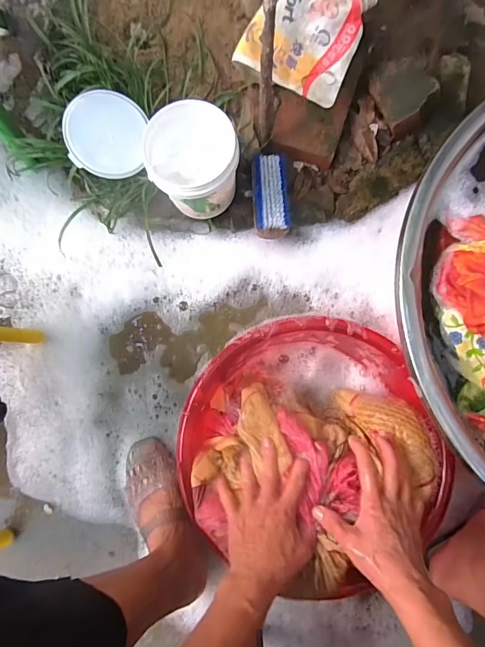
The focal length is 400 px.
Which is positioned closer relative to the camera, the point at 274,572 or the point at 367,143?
the point at 274,572

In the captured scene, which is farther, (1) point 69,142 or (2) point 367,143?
(2) point 367,143

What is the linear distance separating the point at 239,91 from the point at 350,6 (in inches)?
7.62

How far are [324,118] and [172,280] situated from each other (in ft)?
1.168

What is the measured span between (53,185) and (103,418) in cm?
39.7

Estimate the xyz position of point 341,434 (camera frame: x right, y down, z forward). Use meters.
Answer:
(0.135, 0.151, 0.537)

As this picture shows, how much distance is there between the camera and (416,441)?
51.4 cm

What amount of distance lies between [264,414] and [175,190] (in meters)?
0.326

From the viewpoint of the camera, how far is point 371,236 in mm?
658

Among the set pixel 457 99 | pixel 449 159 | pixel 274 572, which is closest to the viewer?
pixel 274 572

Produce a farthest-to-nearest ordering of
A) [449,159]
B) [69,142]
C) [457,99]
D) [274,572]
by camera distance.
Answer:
[457,99] → [69,142] → [449,159] → [274,572]

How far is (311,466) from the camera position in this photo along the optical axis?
1.644ft

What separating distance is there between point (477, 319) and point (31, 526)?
71.6 cm

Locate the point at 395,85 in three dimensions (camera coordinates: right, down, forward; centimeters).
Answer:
(23.7, -36.7, 61.2)

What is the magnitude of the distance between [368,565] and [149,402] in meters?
0.391

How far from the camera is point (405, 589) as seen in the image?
385 millimetres

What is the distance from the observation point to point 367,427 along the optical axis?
0.544 metres

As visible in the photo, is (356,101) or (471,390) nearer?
(471,390)

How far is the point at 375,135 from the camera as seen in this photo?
65.6cm

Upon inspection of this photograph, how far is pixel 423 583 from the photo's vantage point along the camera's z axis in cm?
39.0

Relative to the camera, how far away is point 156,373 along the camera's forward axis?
658 millimetres

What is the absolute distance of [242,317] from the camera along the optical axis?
0.667 meters

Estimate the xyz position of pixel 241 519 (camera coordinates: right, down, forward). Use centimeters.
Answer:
(-0.2, 23.4, 47.2)
